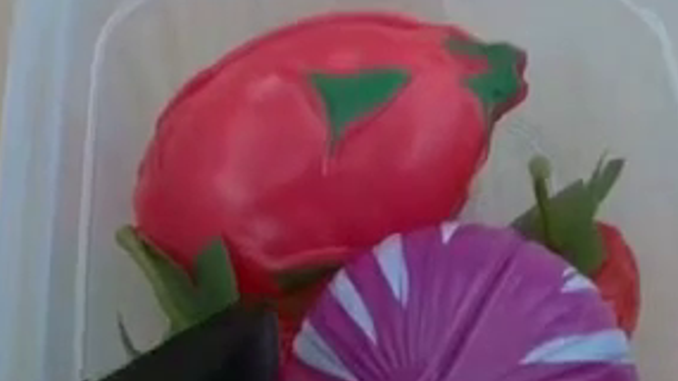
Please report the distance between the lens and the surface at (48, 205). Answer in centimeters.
Approximately 16.7 centimeters
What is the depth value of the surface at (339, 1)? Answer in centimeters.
Approximately 18.4 centimeters
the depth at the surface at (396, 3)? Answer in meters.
Approximately 0.184 meters
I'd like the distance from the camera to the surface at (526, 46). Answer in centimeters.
Approximately 18.3 centimeters
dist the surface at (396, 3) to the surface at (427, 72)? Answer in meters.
Approximately 0.058 meters
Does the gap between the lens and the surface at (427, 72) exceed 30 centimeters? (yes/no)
No
